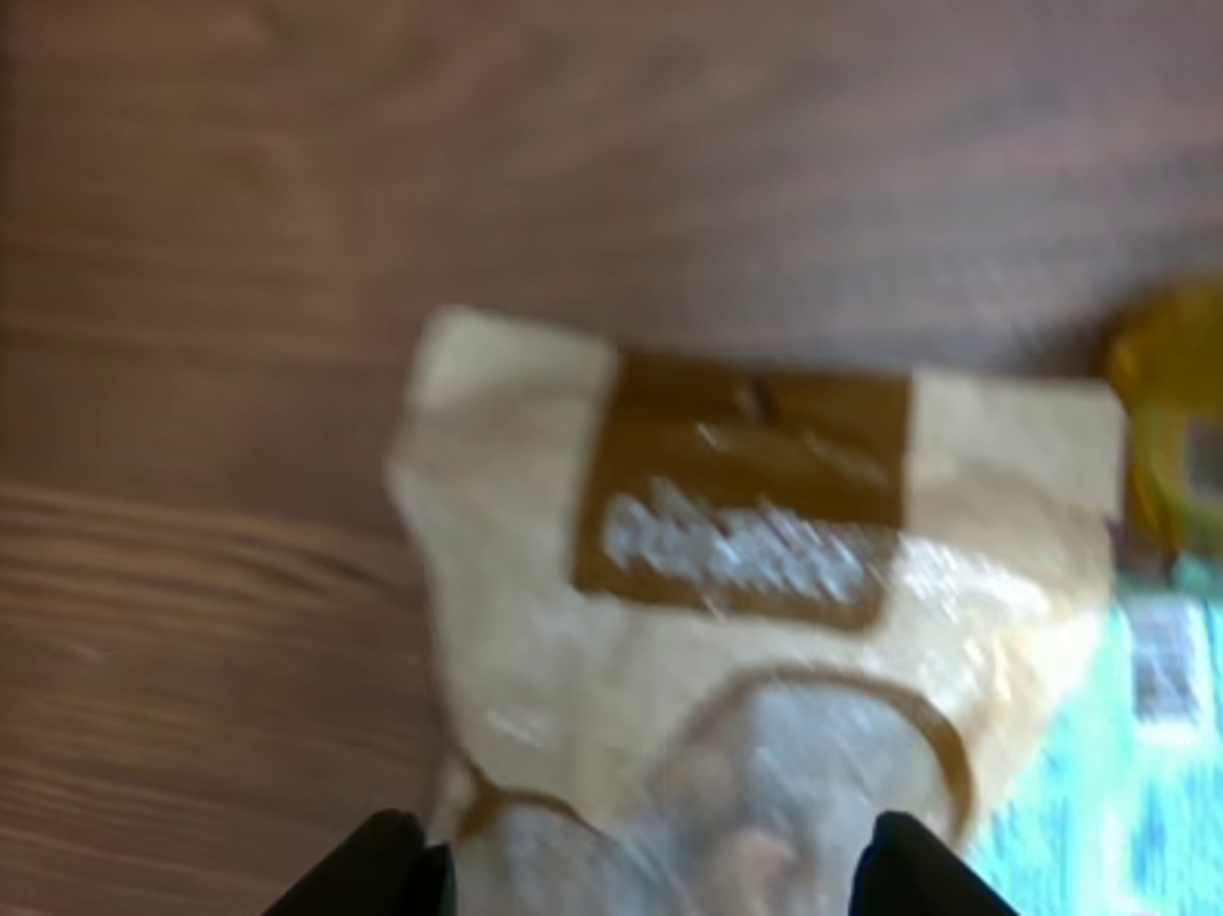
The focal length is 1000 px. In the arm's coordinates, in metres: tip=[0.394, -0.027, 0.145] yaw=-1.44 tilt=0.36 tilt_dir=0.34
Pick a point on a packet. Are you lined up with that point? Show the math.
Packet: pixel (772, 576)
Spot straight below the gripper: (659, 617)
Offset right in the picture ≈ 0.023 m
Offset up in the picture ≈ 0.008 m
Picture right, in the arm's axes = (cos(yaw), sin(yaw)) = (cos(-1.44), sin(-1.44)) = (0.130, -0.991)
Picture up, in the arm's axes = (-sin(yaw), cos(yaw)) = (0.991, 0.130)
Move = offset right × picture right + offset up × picture up = 0.023 × (0.130, -0.991) + 0.008 × (0.991, 0.130) = (0.011, -0.022) m
Goal = tip + move = (0.394, -0.027) + (0.011, -0.022) = (0.405, -0.049) m
Length of the move = √(0.011² + (-0.022)²) = 0.025 m
Lined up (within 0.02 m)? 0.025 ≥ 0.02, so no
